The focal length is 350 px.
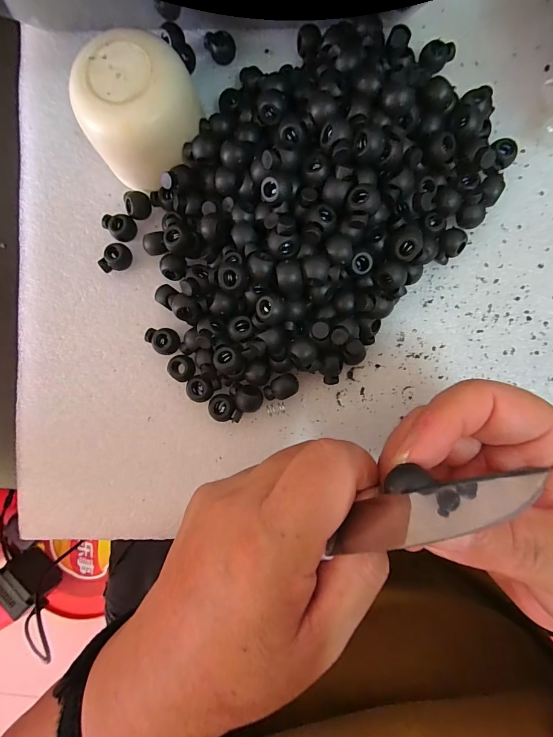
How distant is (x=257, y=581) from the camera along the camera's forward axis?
4.27 inches

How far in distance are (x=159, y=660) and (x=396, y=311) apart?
0.645 ft

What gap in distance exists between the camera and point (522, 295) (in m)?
0.20

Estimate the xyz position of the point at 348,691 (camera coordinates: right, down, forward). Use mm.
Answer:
(37, 168, 183)

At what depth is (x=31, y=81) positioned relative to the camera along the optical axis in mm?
230

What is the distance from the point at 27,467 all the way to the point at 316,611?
0.20m

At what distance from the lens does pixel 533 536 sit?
106 millimetres

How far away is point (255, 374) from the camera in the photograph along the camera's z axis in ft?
0.65

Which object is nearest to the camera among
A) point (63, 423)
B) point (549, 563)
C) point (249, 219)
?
point (549, 563)

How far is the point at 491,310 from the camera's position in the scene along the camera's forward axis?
0.20 metres

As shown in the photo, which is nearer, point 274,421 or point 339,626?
point 339,626

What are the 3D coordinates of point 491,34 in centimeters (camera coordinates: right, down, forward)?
(13.1, -20.5, 21.6)

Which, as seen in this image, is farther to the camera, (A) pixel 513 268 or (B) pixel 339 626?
(A) pixel 513 268

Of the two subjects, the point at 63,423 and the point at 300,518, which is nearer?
the point at 300,518

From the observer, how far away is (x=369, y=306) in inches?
7.22

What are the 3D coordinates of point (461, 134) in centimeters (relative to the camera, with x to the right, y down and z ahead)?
(9.8, -12.4, 18.6)

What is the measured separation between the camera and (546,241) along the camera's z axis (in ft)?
0.68

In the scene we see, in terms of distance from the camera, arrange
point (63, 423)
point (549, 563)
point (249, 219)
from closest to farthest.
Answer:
1. point (549, 563)
2. point (249, 219)
3. point (63, 423)

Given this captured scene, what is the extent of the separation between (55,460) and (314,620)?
7.14 inches

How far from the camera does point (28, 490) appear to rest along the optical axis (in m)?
0.22

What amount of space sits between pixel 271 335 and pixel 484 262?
5.25 inches

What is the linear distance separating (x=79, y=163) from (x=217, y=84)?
0.332 feet

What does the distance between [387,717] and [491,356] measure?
0.18m
